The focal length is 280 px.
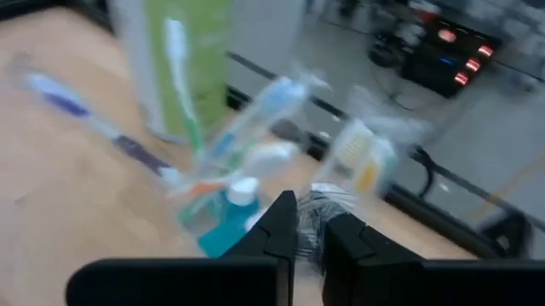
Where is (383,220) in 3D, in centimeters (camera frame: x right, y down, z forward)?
(13.4, 8.2, 33.5)

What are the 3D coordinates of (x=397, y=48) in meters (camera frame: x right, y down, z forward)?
(1.097, -0.942, 2.433)

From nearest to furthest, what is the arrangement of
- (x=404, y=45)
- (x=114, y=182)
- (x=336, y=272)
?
(x=336, y=272) → (x=114, y=182) → (x=404, y=45)

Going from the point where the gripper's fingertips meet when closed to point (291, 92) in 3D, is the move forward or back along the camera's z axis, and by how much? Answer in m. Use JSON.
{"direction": "forward", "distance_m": 0.078}

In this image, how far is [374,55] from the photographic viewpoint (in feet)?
7.633

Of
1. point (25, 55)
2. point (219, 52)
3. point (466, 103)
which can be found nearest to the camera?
point (219, 52)

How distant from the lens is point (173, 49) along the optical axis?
223 millimetres

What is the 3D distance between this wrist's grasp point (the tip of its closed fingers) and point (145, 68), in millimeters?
227

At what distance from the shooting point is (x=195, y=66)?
0.258 metres

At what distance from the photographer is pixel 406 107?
198.0cm

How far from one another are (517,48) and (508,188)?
164.6 cm

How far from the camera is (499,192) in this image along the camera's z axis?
162.4cm

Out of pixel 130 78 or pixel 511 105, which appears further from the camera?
pixel 511 105

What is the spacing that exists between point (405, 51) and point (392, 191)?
2456 millimetres

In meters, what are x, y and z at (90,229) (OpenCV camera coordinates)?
(-0.176, 0.073, 0.262)

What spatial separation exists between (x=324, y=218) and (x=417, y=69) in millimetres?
2416

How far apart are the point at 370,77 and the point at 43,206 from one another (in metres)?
2.201

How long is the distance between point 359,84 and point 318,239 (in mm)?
2123

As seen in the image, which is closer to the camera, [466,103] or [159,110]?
[159,110]

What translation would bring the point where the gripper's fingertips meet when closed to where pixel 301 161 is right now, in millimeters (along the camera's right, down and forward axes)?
(26, -8, 256)

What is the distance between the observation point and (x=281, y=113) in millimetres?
195

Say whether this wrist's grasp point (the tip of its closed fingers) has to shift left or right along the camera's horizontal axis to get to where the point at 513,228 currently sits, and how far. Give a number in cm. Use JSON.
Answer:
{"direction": "right", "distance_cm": 27.9}

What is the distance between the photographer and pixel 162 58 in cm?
24.5

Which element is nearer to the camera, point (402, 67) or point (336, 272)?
point (336, 272)

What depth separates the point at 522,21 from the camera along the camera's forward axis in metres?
2.376

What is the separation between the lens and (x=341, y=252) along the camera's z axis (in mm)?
65

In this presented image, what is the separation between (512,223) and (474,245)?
6.1cm
